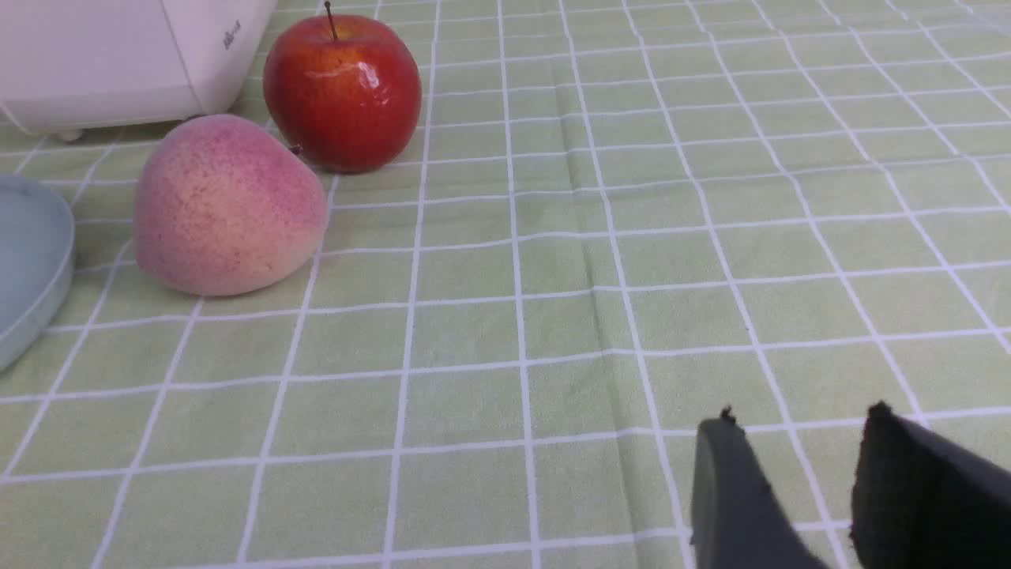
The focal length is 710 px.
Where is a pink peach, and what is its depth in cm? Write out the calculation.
Location: (230, 212)
Edges: (179, 290), (272, 137)
Apparent size = √((272 - 179)² + (290 - 137)²) = 179 px
Actual size ≈ 7.7 cm
Depth = focal length × actual size / apparent size = 710 × 7.7 / 179 = 30.5 cm
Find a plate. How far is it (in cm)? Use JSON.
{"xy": [36, 218], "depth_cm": 35.7}
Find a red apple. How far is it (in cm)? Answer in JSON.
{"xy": [342, 80], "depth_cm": 35.1}
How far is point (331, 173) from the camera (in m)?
0.399
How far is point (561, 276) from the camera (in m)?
0.326
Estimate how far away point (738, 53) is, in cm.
48.1
